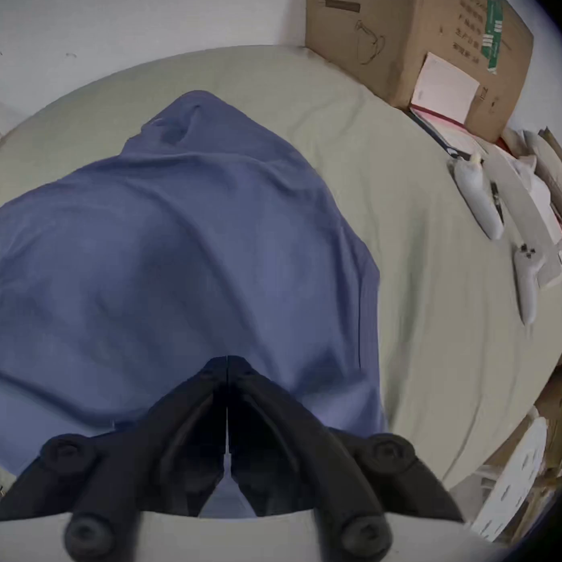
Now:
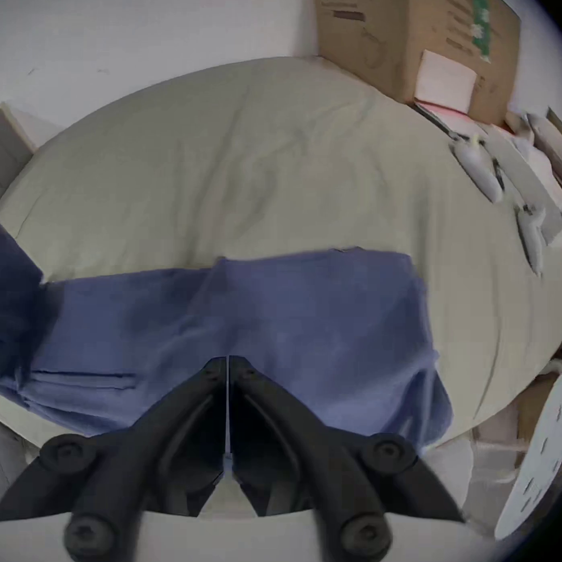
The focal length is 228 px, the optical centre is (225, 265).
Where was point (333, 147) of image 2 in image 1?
[315, 156]
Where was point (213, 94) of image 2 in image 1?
[182, 83]
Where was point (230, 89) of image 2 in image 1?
[202, 77]
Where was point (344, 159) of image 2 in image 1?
[327, 174]
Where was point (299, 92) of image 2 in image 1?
[280, 85]
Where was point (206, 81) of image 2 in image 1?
[179, 68]
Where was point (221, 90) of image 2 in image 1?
[193, 78]
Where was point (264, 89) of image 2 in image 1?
[240, 79]
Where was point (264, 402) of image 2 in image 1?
on the gripper
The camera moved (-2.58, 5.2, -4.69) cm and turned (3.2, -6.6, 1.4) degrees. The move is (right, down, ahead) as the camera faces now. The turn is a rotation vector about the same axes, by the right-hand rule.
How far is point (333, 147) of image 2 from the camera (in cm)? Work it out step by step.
Same point in image 1: (315, 156)
Lens distortion: too large to triangulate
Estimated depth ≈ 27.7 cm
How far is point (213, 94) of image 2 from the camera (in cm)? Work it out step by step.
Same point in image 1: (182, 83)
Lens distortion: too large to triangulate
Estimated depth ≈ 47.9 cm
